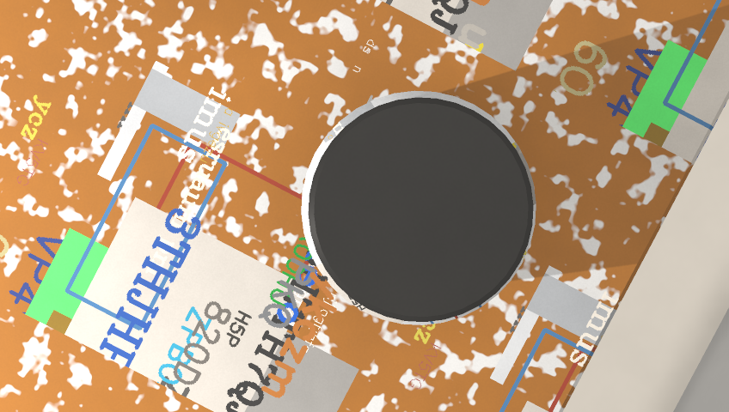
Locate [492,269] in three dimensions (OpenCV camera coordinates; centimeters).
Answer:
(4.3, 2.2, 42.7)

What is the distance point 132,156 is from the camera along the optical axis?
555 millimetres

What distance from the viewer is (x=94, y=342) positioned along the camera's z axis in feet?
1.83

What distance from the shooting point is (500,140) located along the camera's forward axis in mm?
425

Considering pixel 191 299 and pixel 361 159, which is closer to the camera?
pixel 361 159

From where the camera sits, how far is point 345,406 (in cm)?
55.8

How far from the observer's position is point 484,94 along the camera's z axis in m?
0.55

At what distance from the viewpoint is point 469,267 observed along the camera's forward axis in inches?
16.80

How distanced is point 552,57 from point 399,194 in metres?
0.16

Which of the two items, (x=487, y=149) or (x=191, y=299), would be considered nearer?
(x=487, y=149)

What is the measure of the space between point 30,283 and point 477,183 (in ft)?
0.75

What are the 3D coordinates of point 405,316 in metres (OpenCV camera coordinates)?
(0.014, 0.037, 0.427)

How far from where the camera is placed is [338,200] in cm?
42.6

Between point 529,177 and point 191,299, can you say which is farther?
point 191,299

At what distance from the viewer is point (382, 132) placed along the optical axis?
0.42 meters

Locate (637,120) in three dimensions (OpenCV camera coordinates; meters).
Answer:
(0.119, -0.037, 0.554)

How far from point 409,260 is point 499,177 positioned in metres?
0.04

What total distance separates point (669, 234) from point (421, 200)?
3.408ft

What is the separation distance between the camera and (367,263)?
0.43 m
